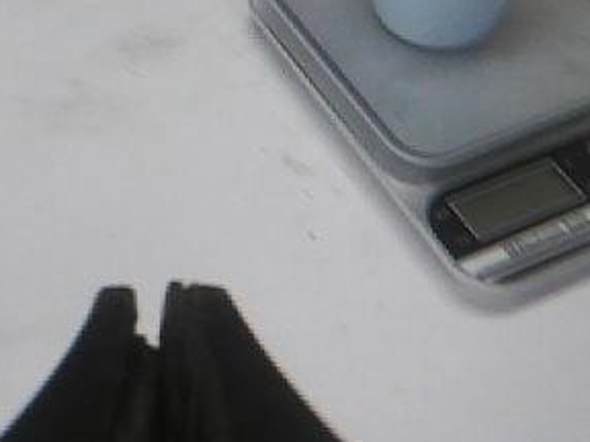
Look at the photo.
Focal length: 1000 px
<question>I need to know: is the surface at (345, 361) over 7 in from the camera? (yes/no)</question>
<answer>yes</answer>
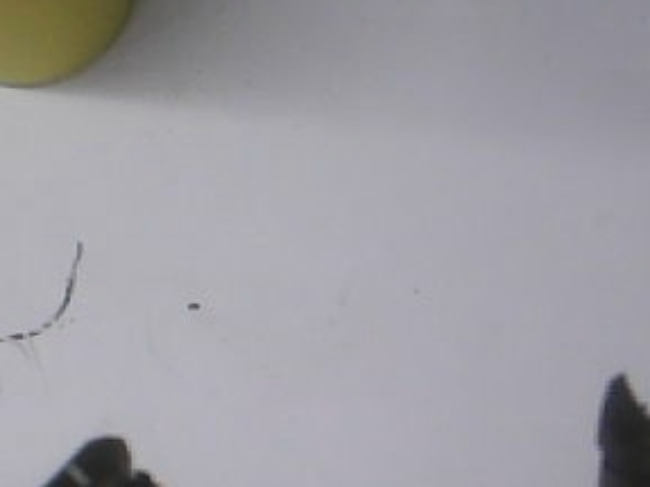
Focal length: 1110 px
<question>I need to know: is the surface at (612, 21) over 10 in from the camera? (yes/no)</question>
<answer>yes</answer>
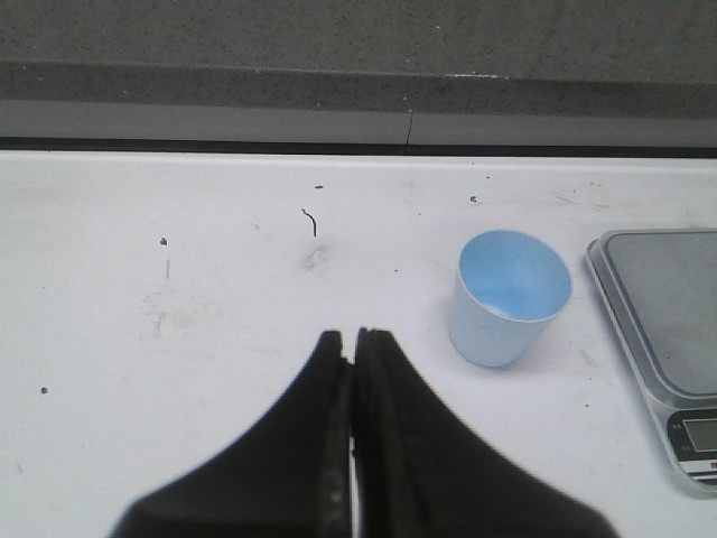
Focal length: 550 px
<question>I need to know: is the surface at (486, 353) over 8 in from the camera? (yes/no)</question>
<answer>yes</answer>
